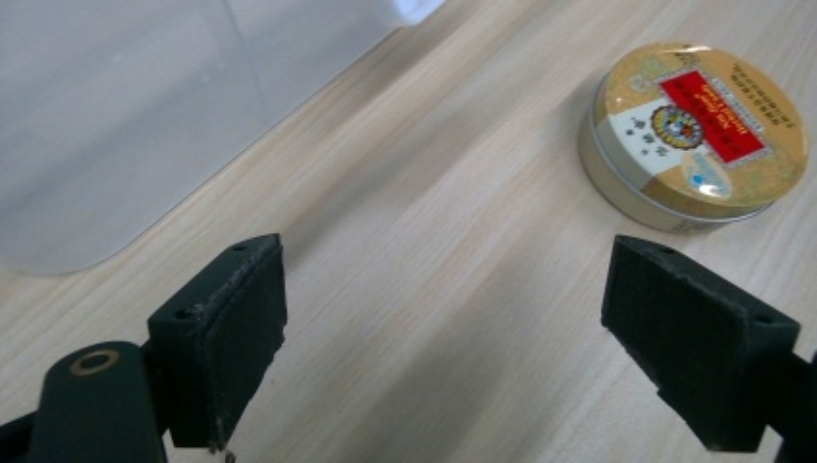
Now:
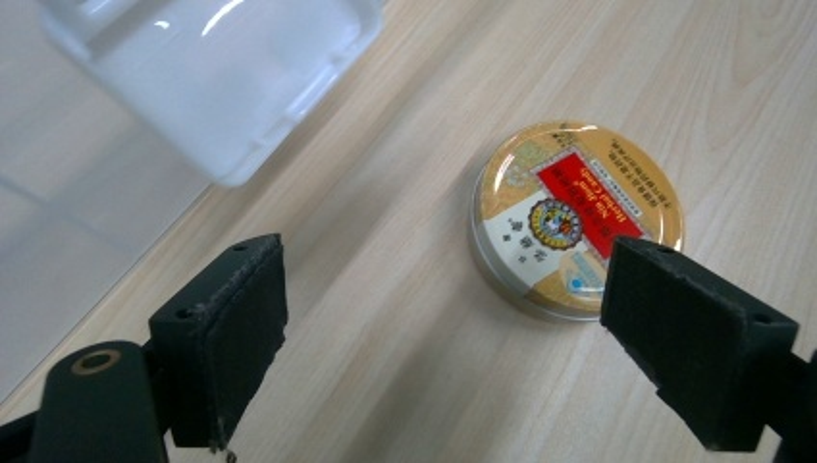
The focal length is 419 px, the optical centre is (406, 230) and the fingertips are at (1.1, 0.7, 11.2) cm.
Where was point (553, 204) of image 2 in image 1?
[674, 111]
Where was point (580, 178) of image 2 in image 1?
[702, 92]
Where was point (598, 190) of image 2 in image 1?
[719, 104]
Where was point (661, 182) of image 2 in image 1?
[784, 105]
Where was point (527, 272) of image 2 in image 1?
[649, 163]
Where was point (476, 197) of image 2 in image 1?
[598, 99]
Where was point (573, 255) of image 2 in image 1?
[694, 155]
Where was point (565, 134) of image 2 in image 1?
[687, 54]
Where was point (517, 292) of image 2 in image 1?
[636, 184]
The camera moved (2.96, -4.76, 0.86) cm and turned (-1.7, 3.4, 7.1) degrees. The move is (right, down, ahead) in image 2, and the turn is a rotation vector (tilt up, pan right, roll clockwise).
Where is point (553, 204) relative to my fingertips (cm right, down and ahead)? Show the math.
In image 1: (674, 111)
Lens distortion: small
With the camera's turn undone = (674, 111) rotated by (1.7, -3.4, -7.1) degrees = (626, 72)
Disparity in y = 72 - 204 = -132 px
Pixels from centre = 72 - 230 = -158 px
Depth = (focal length * move down - pixels from centre * move ahead) / disparity = (419 * (-4.76) - (-158) * 0.86) / (-132) = (-1994.44 - (-135.88)) / (-132) = -1858.56 / (-132) = 14.1 cm
Right of the camera = (x - centre x) * depth / focal length = (553 - 406) * 14.1 / 419 = 4.9 cm
Down from the camera = (y - centre y) * depth / focal length = (204 - 230) * 14.1 / 419 = -0.9 cm
From the fingertips = (right, down, depth) - fingertips = (4.9, -0.9, 14.1) - (1.1, 0.7, 11.2) = (3.8, -1.6, 2.9) cm
Would the fingertips close on that exact spot? no
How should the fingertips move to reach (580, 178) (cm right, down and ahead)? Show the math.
In image 1: (702, 92)
Lens distortion: small
With the camera's turn undone = (702, 92) rotated by (1.7, -3.4, -7.1) degrees = (650, 50)
Disparity in y = 50 - 178 = -128 px
Pixels from centre = 50 - 230 = -180 px
Depth = (focal length * move down - pixels from centre * move ahead) / disparity = (419 * (-4.76) - (-180) * 0.86) / (-128) = (-1994.44 - (-154.8)) / (-128) = -1839.64 / (-128) = 14.4 cm
Right of the camera = (x - centre x) * depth / focal length = (580 - 406) * 14.4 / 419 = 6.0 cm
Down from the camera = (y - centre y) * depth / focal length = (178 - 230) * 14.4 / 419 = -1.8 cm
From the fingertips = (right, down, depth) - fingertips = (6.0, -1.8, 14.4) - (1.1, 0.7, 11.2) = (4.9, -2.5, 3.2) cm
Would the fingertips close on that exact spot? no
